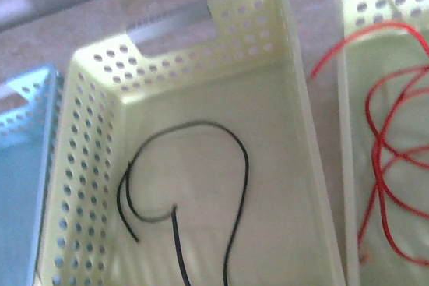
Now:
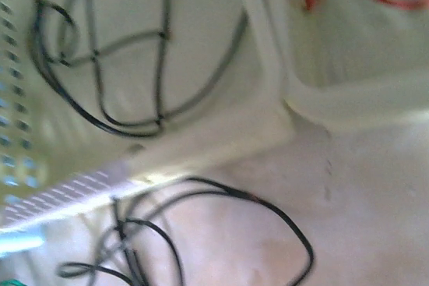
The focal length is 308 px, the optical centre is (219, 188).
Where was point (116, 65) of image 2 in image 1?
[190, 233]
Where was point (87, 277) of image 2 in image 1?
out of view
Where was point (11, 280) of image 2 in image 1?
out of view
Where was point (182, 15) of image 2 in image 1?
[252, 213]
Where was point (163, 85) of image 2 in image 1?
[228, 263]
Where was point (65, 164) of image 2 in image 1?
out of view
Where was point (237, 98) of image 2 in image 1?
out of view
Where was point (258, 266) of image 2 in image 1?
out of view
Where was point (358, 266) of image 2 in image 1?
out of view
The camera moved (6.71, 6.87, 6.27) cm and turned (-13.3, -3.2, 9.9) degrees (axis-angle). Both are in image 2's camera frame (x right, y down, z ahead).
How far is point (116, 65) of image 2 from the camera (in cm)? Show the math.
Same point in image 1: (190, 233)
Lens distortion: small
With the camera's turn undone = (190, 233) rotated by (13.3, 3.2, -9.9) degrees = (209, 164)
Disparity in y = 164 − 65 = 99 px
Pixels from centre = 164 − 188 = -24 px
Depth = (focal length × move down − pixels from centre × move ahead) ÷ disparity = (308 × 6.87 − (-24) × 6.27) ÷ 99 = (2115.96 − (-150.48)) ÷ 99 = 2266.44 ÷ 99 = 22.9 cm
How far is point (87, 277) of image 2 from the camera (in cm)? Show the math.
Same point in image 1: out of view, so can't triangulate
Depth by eye ≈ 23.2 cm
